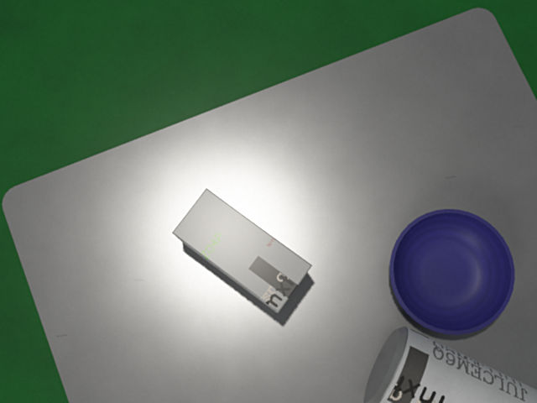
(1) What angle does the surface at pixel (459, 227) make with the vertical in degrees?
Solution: 45
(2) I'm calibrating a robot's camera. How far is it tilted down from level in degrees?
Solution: 80
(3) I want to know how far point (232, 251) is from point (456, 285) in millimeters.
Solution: 187
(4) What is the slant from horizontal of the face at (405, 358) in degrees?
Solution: 19
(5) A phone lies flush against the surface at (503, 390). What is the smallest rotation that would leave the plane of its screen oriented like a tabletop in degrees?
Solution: 39
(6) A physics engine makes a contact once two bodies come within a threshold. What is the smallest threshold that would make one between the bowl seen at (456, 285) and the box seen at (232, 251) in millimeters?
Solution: 62
